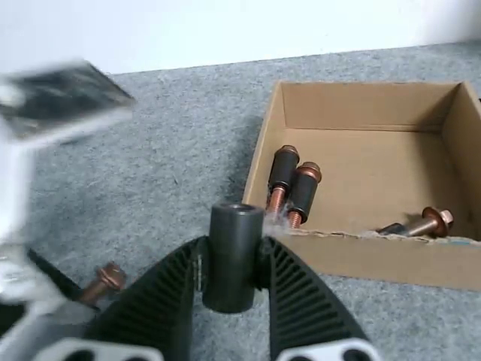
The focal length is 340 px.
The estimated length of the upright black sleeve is thirty-eight millimetres.
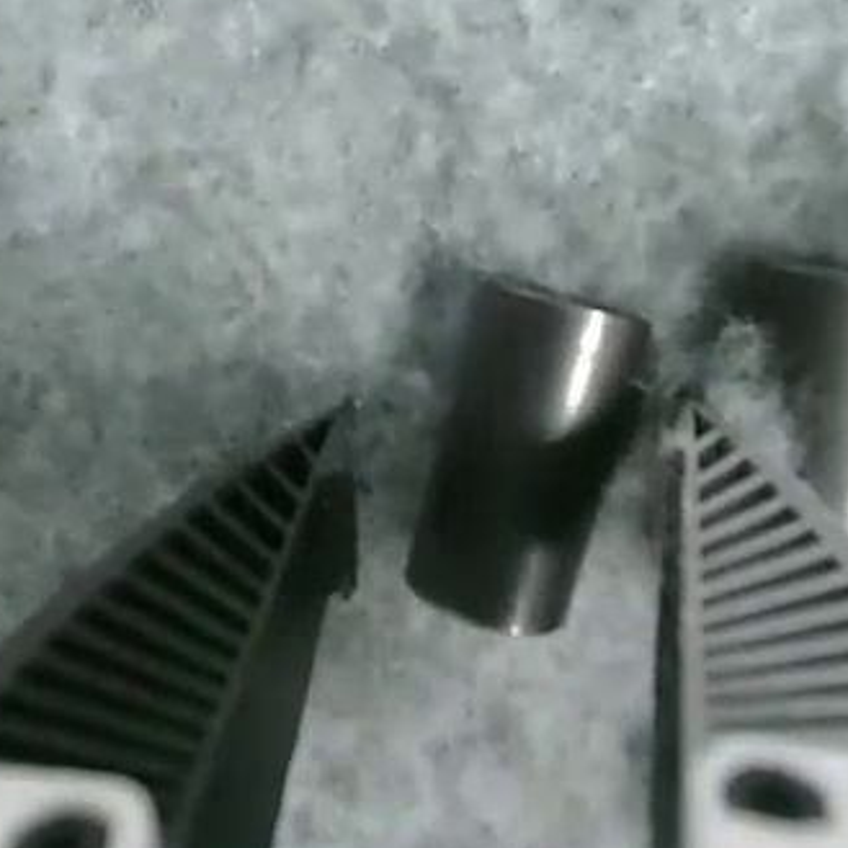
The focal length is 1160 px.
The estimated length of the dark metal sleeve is thirty-six millimetres.
